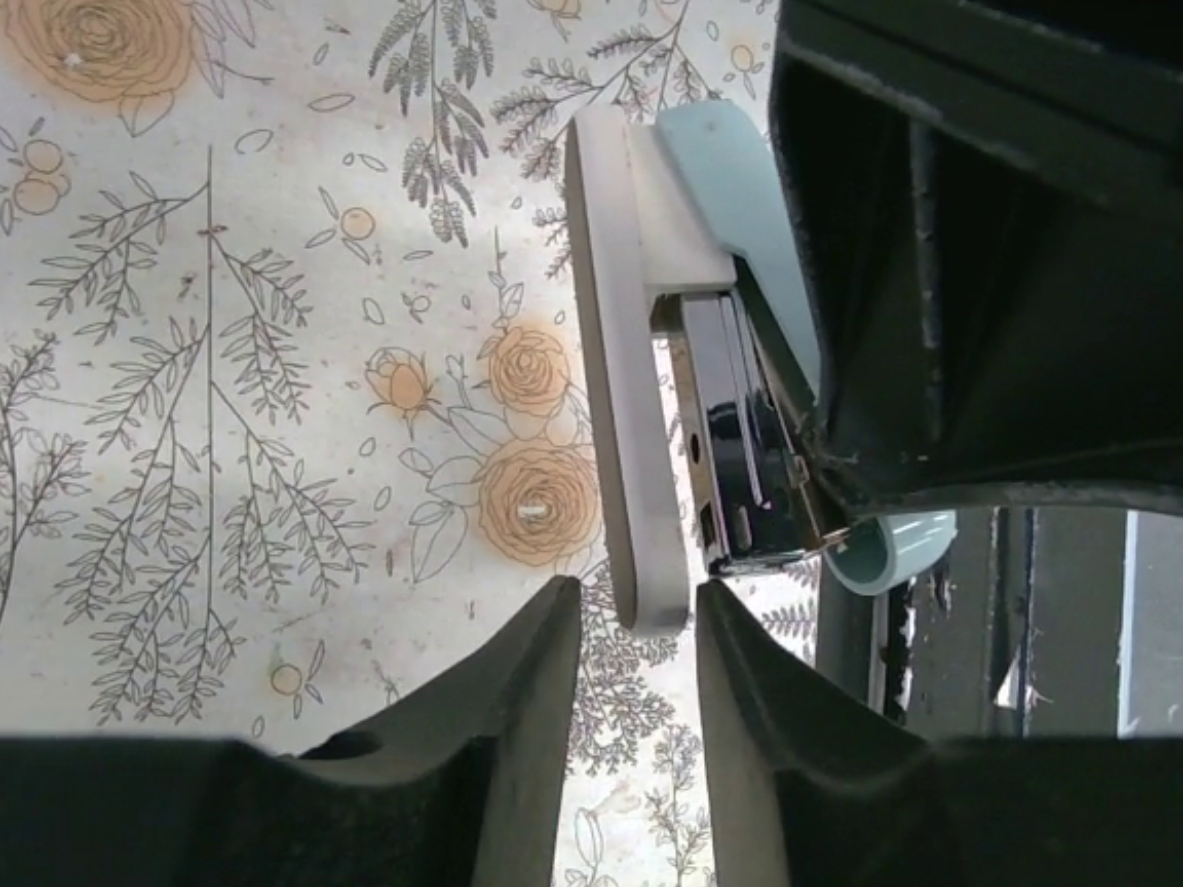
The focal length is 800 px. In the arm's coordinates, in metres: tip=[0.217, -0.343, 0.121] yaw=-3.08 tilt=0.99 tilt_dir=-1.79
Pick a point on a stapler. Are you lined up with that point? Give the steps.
Stapler: at (680, 233)
Going straight down, the gripper lands at: (631, 591)
Offset right in the image ≈ 0.004 m
Offset up in the image ≈ 0.065 m
Image right, in the arm's axes = (cos(yaw), sin(yaw)) = (cos(-3.08), sin(-3.08)) = (-0.998, -0.062)
Image up, in the arm's axes = (-sin(yaw), cos(yaw)) = (0.062, -0.998)
Move = offset right · image right + offset up · image up = 0.004 · (-0.998, -0.062) + 0.065 · (0.062, -0.998) = (0.000, -0.065) m
Target = tip + move = (0.217, -0.343) + (0.000, -0.065) = (0.217, -0.408) m
Distance to move = √(0.000² + (-0.065)²) = 0.065 m
Lined up (within 0.02 m)? 0.065 ≥ 0.02, so no
